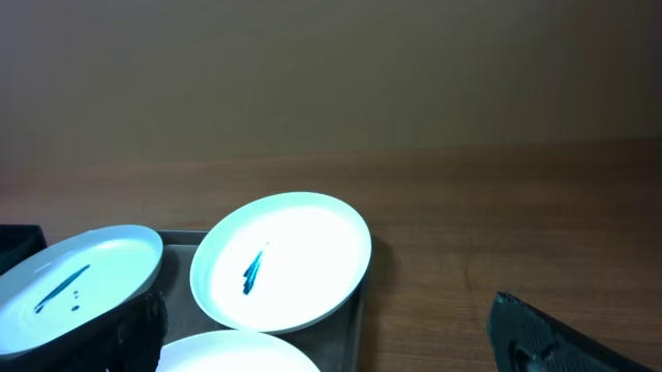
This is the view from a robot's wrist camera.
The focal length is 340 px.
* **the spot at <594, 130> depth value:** 551 mm
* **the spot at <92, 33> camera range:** 569 mm
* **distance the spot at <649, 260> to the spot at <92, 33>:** 823 mm
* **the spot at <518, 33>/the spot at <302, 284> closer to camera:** the spot at <302, 284>
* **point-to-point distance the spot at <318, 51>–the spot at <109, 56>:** 373 mm
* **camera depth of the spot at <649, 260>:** 317 mm
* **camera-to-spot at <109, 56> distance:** 586 mm
